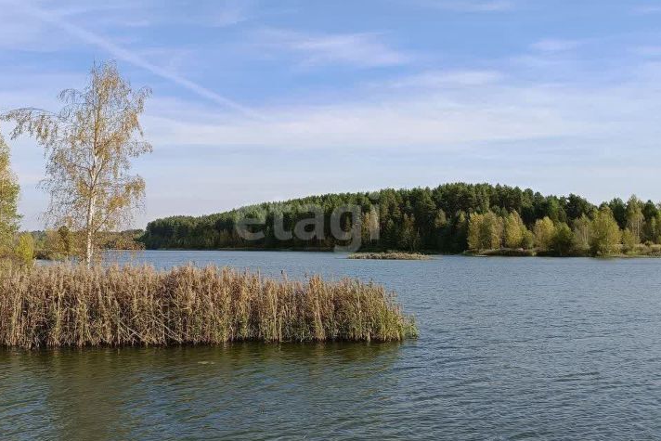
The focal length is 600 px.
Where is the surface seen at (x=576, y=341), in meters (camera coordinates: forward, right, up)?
(23.52, 9.48, -4.65)

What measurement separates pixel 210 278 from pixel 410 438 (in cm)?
1168

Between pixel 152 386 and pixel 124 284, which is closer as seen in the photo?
pixel 152 386

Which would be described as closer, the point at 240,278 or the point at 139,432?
the point at 139,432

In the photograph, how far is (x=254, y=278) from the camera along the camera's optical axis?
74.3 feet

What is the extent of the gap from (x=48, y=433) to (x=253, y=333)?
10.5 m

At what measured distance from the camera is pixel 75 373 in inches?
675

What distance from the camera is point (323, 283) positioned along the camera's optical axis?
75.1 feet

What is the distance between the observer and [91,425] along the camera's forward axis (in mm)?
12604

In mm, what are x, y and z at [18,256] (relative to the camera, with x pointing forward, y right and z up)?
(34518, -18257, -2121)

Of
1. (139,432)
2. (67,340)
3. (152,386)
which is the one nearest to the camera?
(139,432)

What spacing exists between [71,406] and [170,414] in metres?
2.54

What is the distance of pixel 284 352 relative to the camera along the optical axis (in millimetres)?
20570

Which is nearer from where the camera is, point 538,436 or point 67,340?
point 538,436

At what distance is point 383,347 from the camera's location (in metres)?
21.6

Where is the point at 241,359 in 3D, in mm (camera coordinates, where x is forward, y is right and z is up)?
(19289, -2864, -4491)

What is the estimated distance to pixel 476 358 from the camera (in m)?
20.0

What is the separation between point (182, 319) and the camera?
846 inches

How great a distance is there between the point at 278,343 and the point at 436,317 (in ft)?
33.8

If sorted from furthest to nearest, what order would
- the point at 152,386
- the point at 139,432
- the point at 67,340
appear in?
the point at 67,340 > the point at 152,386 > the point at 139,432

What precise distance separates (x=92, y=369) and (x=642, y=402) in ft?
49.4

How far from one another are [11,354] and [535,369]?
17.0 m

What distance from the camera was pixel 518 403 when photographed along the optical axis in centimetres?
1483
